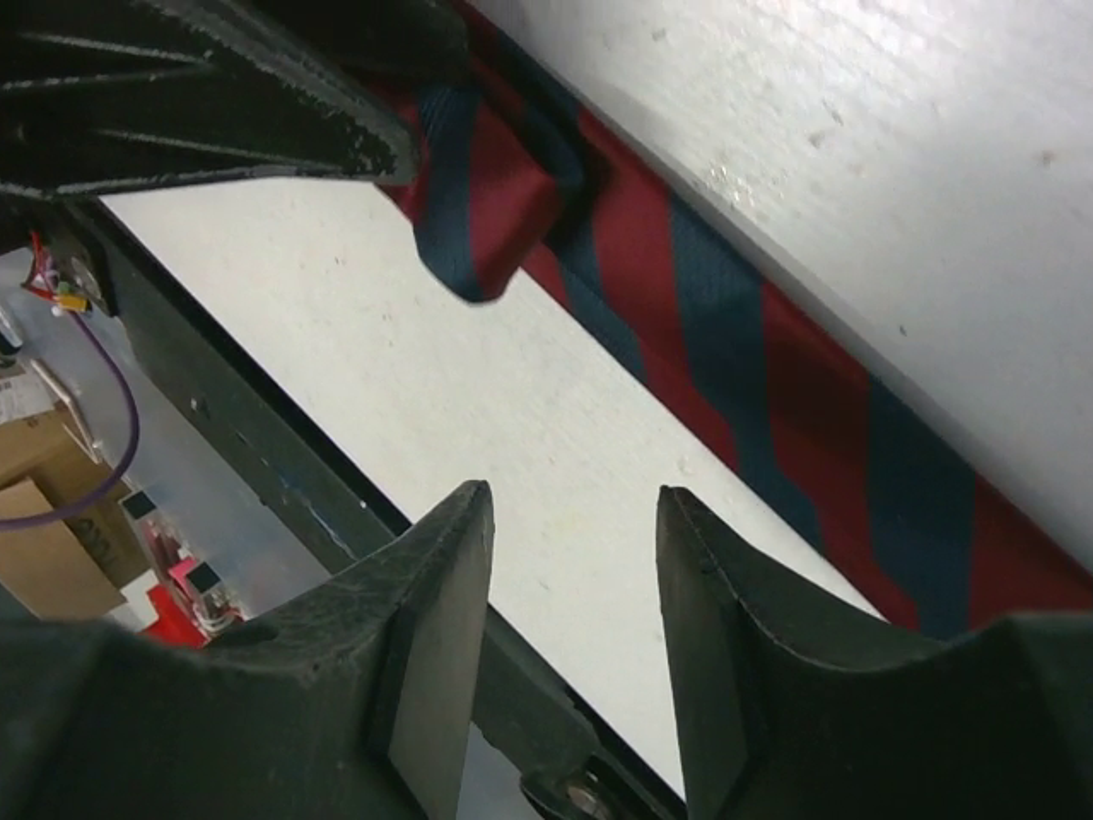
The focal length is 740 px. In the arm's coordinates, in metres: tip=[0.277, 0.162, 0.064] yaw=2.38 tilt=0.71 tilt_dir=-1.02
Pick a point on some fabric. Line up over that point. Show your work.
Fabric: at (535, 197)
Spot straight below the gripper: (696, 389)
Gap right in the picture ≈ -0.033 m
Gap up in the picture ≈ 0.046 m
Picture right, in the arm's axes = (cos(yaw), sin(yaw)) = (cos(2.38), sin(2.38)) = (-0.724, 0.690)
Picture up, in the arm's axes = (-sin(yaw), cos(yaw)) = (-0.690, -0.724)
Move = gap right · picture right + gap up · picture up = -0.033 · (-0.724, 0.690) + 0.046 · (-0.690, -0.724) = (-0.008, -0.056) m
New position = tip + move = (0.277, 0.162) + (-0.008, -0.056) = (0.269, 0.106) m
Length of the move = √((-0.008)² + (-0.056)²) = 0.057 m
Lined up before the move (within 0.02 m)? 0.057 ≥ 0.02, so no
